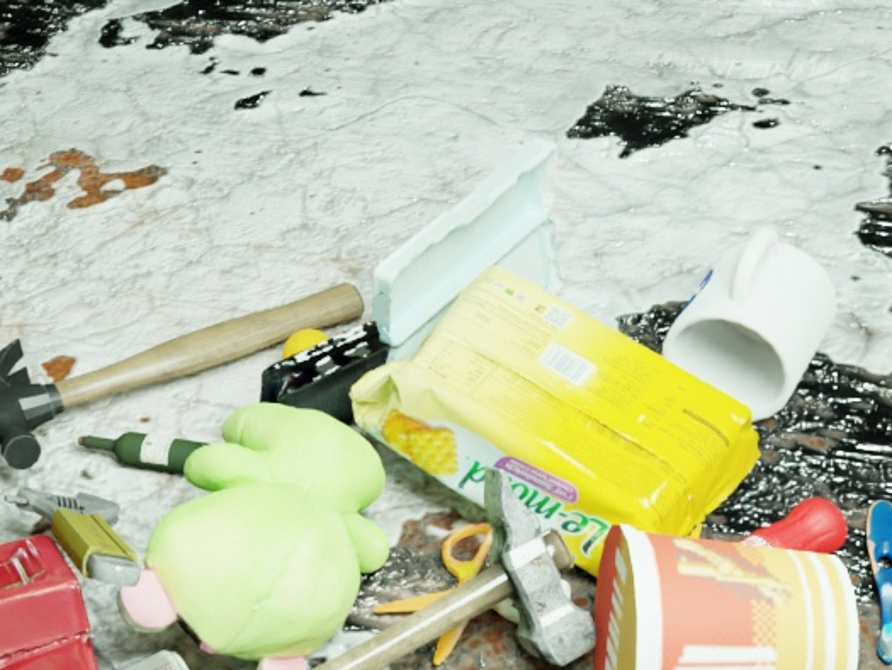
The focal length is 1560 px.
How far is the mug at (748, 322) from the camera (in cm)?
106.5
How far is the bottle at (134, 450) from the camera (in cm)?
112.4
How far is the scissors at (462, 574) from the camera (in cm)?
99.1
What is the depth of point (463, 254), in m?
1.105
